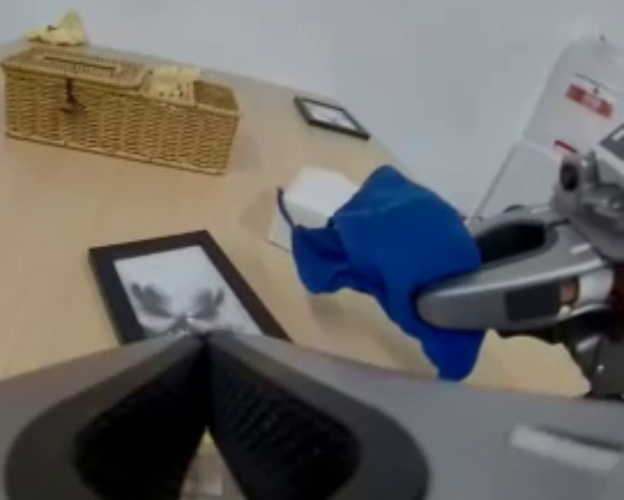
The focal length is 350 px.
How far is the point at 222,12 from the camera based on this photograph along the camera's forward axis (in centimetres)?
83.3

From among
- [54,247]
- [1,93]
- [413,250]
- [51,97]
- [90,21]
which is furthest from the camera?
[90,21]

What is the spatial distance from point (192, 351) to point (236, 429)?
0.087ft

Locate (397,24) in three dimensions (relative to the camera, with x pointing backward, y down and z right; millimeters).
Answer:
(-991, -687, 312)

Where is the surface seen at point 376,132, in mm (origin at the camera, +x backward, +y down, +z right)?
(-1220, -403, 240)

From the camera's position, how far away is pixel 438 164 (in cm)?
138.1

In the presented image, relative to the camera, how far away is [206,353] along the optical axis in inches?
4.24

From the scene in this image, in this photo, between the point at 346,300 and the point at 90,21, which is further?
the point at 90,21

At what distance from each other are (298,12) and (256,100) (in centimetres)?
36.8

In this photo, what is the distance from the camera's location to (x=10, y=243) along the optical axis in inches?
8.35

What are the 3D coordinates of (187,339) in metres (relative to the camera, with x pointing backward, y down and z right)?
(-0.107, 0.030, -0.038)

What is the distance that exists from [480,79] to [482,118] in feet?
0.52

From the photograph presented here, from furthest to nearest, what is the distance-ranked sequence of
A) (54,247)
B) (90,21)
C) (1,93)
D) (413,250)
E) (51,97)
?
(90,21), (1,93), (51,97), (54,247), (413,250)

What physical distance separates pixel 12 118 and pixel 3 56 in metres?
0.48

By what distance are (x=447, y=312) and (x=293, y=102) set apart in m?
0.81

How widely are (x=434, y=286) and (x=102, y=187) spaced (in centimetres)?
31.8

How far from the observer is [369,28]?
0.98m

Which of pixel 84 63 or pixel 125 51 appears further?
pixel 125 51

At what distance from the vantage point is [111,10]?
72.9 centimetres

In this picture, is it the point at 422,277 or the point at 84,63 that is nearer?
the point at 422,277

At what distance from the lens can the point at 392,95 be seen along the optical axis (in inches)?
45.11

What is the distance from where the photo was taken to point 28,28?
0.67 metres

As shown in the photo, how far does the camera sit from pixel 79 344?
19.2 cm
